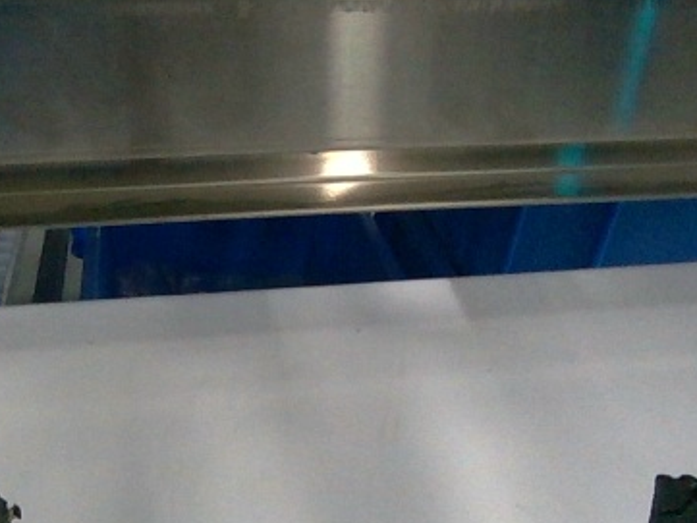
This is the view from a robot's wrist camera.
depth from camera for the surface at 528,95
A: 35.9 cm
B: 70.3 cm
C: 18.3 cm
A
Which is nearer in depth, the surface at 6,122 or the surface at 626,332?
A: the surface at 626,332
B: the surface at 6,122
B
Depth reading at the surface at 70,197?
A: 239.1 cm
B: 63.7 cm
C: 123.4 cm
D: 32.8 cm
D
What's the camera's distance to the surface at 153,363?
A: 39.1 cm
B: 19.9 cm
A
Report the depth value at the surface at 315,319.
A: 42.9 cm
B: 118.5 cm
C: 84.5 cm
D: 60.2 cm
A
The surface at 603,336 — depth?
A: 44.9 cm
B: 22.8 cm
A
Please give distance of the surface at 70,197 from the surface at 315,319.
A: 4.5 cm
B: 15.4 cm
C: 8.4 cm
B
